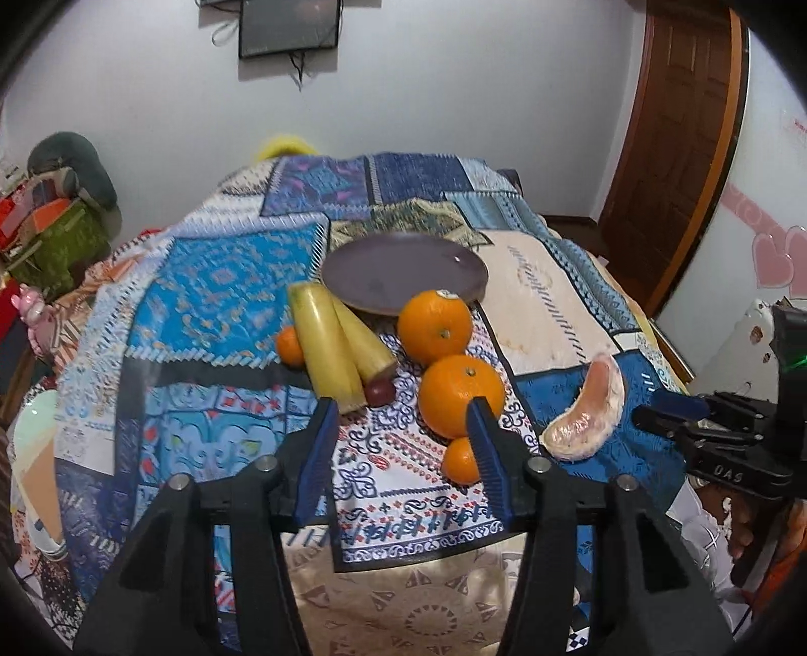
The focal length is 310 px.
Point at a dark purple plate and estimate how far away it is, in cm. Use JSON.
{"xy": [404, 275], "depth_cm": 36.6}
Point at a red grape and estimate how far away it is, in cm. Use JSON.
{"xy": [380, 391], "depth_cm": 24.5}
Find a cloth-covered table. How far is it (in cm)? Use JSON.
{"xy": [227, 283], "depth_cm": 32.0}
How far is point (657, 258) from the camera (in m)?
1.433
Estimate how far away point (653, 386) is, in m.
0.275
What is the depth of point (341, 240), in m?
0.445
